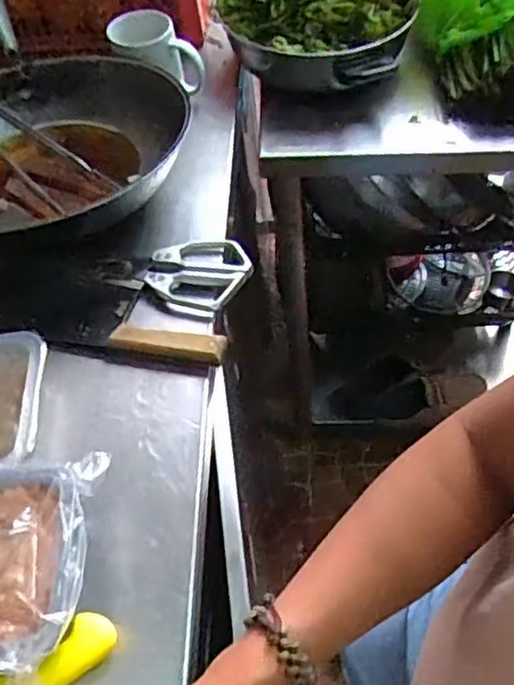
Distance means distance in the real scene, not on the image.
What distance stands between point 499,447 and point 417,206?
0.862m

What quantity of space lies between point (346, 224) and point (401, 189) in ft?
0.398

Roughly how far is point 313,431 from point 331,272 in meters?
0.357

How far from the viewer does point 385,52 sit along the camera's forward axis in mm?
862

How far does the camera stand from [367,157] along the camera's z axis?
32.92 inches

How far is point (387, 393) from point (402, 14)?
807 mm

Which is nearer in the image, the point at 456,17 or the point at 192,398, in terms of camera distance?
the point at 192,398

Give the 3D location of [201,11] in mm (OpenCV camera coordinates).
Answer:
(-72, -440, 887)

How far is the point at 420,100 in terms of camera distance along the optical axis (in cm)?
82.8

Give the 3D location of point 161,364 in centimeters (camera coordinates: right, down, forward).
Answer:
(-9.0, 2.1, 64.0)

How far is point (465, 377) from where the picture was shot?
4.409 ft

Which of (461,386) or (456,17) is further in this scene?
(461,386)

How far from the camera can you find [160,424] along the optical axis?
1.992 ft

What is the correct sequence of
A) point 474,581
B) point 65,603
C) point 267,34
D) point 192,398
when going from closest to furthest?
1. point 474,581
2. point 65,603
3. point 192,398
4. point 267,34

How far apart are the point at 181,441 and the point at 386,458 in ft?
2.831

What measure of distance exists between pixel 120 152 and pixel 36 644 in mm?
569

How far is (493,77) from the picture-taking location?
0.796m

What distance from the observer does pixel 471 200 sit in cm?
116.1

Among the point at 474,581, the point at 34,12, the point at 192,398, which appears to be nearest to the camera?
the point at 474,581

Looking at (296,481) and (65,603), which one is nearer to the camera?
(65,603)

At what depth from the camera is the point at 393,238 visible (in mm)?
1236

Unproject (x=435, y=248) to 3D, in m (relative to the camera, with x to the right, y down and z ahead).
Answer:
(0.349, -0.184, 1.265)

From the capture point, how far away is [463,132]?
32.22 inches
